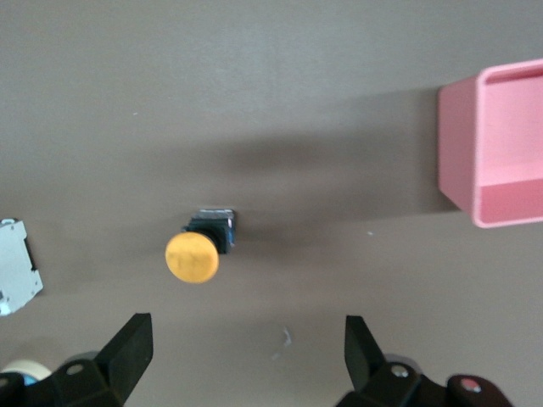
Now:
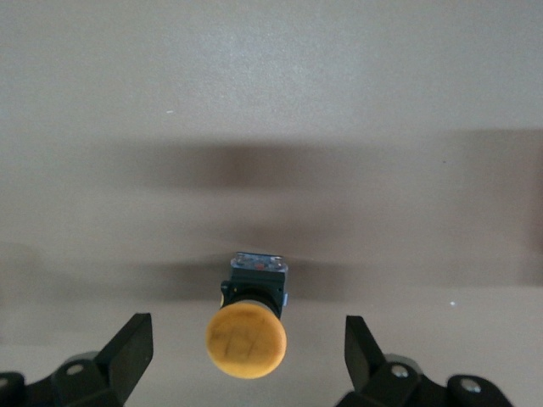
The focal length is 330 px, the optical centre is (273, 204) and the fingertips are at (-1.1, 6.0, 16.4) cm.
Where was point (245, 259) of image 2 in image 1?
[203, 212]
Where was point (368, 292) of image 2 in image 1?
[302, 231]
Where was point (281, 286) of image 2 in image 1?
[224, 226]
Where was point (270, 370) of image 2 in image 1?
[209, 275]
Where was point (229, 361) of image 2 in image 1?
[182, 271]
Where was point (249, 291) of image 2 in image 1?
[198, 230]
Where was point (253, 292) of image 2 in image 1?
[201, 230]
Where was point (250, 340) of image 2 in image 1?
[193, 255]
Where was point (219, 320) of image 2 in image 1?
[171, 244]
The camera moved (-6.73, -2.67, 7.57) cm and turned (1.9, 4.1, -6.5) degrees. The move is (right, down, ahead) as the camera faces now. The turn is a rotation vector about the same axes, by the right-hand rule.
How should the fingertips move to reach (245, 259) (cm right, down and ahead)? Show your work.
Match in image 1: (203, 212)
Lens distortion: small
Corrected for the turn = (203, 212) rotated by (-1.9, -4.1, 6.5) degrees = (177, 214)
Shift in x = 177 - 245 = -68 px
Pixels from centre = 177 - 273 = -96 px
Depth = (focal length * move right - pixels from centre * move ahead) / shift = (330 * (-6.73) - (-96) * 7.57) / (-68) = (-2220.9 - (-726.72)) / (-68) = -1494.18 / (-68) = 22.0 cm
Right of the camera = (x - centre x) * depth / focal length = (245 - 273) * 22.0 / 330 = -1.9 cm
Down from the camera = (y - centre y) * depth / focal length = (259 - 204) * 22.0 / 330 = 3.7 cm
Offset = (right, down, depth) - fingertips = (-1.9, 3.7, 22.0) - (-1.1, 6.0, 16.4) = (-0.8, -2.3, 5.6) cm
Is that point where the fingertips would close? no
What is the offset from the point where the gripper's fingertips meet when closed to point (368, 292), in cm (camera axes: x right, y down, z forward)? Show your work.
Match in image 1: (302, 231)
Lens distortion: small
Corrected for the turn = (302, 231) rotated by (-1.9, -4.1, 6.5) degrees = (275, 244)
Shift in x = 275 - 368 = -93 px
Pixels from centre = 275 - 273 = 2 px
Depth = (focal length * move right - pixels from centre * move ahead) / shift = (330 * (-6.73) - 2 * 7.57) / (-93) = (-2220.9 - 15.14) / (-93) = -2236.04 / (-93) = 24.0 cm
Right of the camera = (x - centre x) * depth / focal length = (368 - 273) * 24.0 / 330 = 6.9 cm
Down from the camera = (y - centre y) * depth / focal length = (292 - 204) * 24.0 / 330 = 6.4 cm
Offset = (right, down, depth) - fingertips = (6.9, 6.4, 24.0) - (-1.1, 6.0, 16.4) = (8.0, 0.4, 7.6) cm
Is that point where the fingertips would close? no
